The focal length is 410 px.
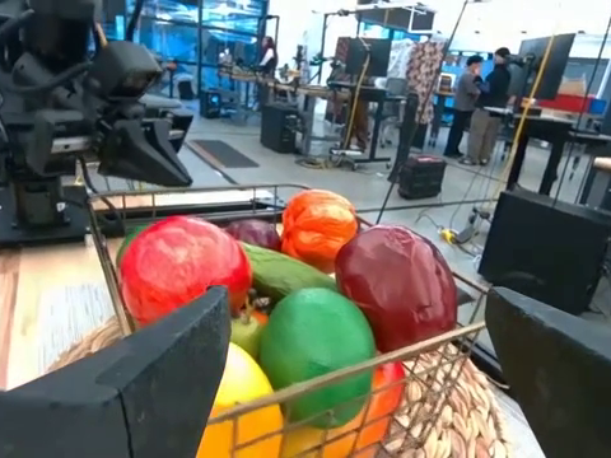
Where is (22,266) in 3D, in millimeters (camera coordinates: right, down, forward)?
(-336, 45, 505)

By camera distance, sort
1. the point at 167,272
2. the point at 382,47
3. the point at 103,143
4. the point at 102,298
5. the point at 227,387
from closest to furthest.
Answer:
the point at 227,387 < the point at 167,272 < the point at 103,143 < the point at 102,298 < the point at 382,47

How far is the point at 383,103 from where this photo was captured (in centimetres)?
440.9

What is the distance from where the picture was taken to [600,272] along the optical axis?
6.558 feet

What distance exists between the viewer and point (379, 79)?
4364 millimetres

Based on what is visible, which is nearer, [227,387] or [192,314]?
[192,314]

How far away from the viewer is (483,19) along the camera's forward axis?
13.727 feet

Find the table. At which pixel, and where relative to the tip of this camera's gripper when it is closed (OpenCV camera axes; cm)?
[549,129], offset (159.6, -67.9, 252.4)

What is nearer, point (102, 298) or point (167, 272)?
point (167, 272)

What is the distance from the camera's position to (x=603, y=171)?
2177mm

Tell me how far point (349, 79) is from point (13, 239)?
427.5cm

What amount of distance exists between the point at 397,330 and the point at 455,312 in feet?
0.138

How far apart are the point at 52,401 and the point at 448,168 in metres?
4.863

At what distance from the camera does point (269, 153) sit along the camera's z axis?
16.471ft

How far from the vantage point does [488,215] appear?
3.205 meters

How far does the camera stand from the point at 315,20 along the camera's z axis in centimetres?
489.7

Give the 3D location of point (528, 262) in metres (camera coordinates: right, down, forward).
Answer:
(1.239, 0.188, 2.214)

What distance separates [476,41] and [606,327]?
334.4 centimetres
